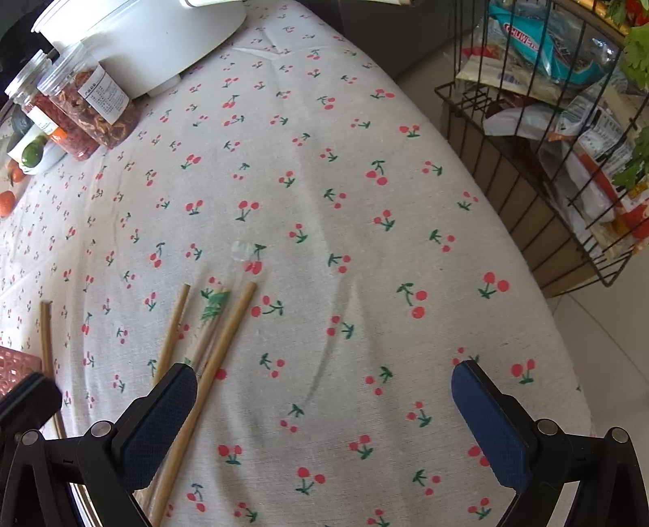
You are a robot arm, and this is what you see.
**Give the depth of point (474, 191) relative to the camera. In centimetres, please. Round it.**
15

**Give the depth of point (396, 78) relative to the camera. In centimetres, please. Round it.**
58

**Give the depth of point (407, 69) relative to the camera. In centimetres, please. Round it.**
59

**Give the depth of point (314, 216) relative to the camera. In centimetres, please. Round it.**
16

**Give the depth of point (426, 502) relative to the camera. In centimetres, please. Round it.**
10

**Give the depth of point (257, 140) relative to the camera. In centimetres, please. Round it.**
19

